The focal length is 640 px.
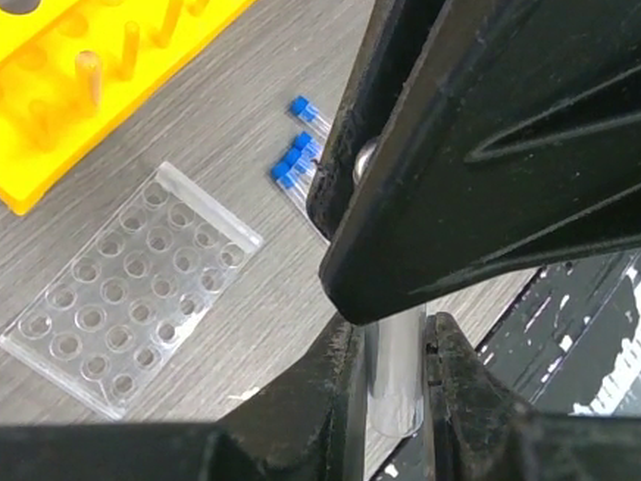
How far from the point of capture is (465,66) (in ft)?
0.241

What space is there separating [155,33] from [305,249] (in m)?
0.167

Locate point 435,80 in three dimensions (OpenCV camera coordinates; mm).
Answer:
(14, -20, 77)

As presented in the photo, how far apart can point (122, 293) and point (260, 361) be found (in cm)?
9.5

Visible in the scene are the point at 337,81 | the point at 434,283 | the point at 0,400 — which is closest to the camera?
the point at 434,283

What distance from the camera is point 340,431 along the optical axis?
0.084 m

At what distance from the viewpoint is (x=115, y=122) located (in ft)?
1.334

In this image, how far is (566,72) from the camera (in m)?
0.077

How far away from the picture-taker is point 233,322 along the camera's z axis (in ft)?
1.374

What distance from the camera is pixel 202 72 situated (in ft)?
1.432

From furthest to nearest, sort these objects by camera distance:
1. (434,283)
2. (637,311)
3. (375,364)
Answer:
(637,311)
(375,364)
(434,283)

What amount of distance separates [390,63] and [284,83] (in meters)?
0.368

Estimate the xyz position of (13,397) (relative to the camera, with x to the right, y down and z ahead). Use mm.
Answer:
(-169, 88, 376)

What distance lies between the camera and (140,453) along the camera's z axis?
0.114 ft

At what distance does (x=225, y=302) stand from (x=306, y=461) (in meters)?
0.361

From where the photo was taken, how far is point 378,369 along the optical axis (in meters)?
0.128

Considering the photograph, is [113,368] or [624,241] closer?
[624,241]

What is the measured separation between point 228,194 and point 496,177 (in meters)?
0.356

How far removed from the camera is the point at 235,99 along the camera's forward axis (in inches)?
17.36

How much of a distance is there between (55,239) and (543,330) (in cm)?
35.4

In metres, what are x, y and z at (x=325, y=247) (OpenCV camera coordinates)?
(0.005, 0.005, 0.445)

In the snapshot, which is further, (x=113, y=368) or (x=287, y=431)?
(x=113, y=368)

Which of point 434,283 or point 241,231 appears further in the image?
point 241,231
